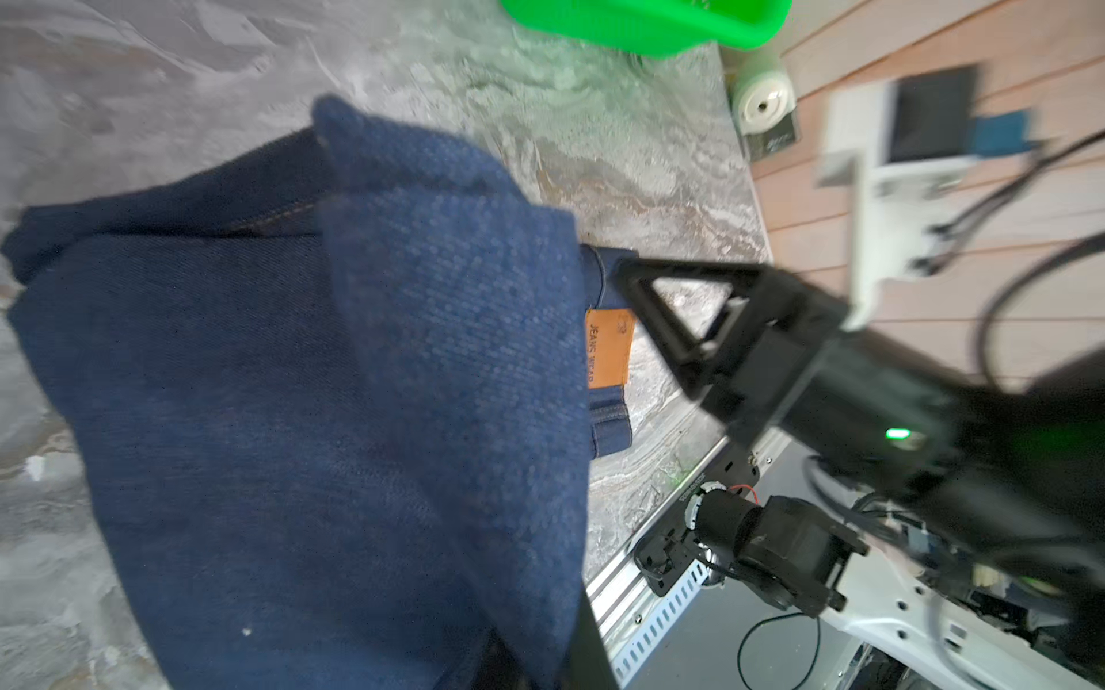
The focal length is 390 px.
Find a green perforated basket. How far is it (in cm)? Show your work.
Pixel: (646, 27)
Edge pixels: (534, 28), (778, 28)
Size in pixels = 778 - 534 = 244 px
Actual size ≈ 20.5 cm
Depth = focal length · actual size / size in pixels = 390 · 20.5 / 244 = 32.8 cm
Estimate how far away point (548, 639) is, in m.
0.066
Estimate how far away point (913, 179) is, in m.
0.141
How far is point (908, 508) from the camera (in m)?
0.154
